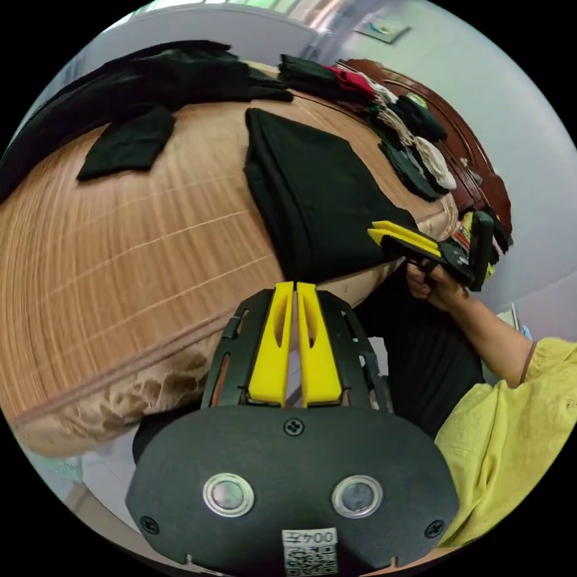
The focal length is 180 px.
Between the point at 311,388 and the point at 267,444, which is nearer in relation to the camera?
the point at 267,444

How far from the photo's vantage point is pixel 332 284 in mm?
242

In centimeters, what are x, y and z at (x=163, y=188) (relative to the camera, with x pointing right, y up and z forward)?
(-16.5, 13.1, 17.9)

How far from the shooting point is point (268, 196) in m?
0.194

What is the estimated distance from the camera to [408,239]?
20.0 cm

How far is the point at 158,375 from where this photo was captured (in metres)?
0.133

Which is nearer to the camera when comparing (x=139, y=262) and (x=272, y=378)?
(x=272, y=378)

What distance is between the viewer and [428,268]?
0.194m

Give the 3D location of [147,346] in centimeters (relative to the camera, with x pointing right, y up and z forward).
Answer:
(-13.0, -5.3, 13.0)

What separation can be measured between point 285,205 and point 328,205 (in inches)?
3.28

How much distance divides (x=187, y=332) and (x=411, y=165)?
114.4 centimetres

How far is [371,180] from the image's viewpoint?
0.322 meters

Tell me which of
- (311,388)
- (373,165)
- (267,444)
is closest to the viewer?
(267,444)

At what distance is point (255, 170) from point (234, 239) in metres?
0.093

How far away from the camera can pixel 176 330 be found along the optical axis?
14.6 centimetres

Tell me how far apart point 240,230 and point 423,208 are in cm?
76.5

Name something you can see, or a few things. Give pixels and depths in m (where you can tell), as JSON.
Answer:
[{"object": "bamboo mat", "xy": [114, 263]}, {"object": "wooden headboard", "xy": [468, 156]}, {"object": "black pants", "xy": [316, 188], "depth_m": 0.236}]

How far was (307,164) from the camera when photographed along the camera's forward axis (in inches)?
9.57
